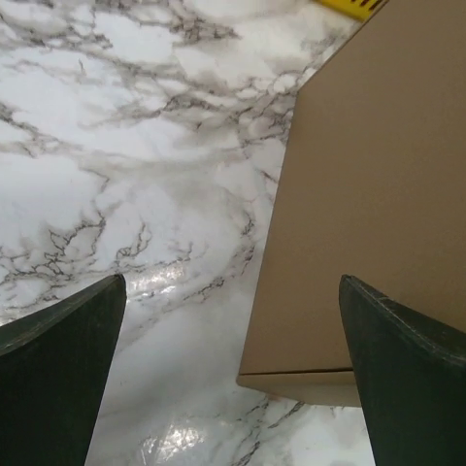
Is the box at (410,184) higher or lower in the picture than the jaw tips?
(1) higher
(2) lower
1
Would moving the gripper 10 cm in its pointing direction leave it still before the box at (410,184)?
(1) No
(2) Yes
1
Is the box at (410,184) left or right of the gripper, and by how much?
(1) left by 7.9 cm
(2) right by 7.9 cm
2
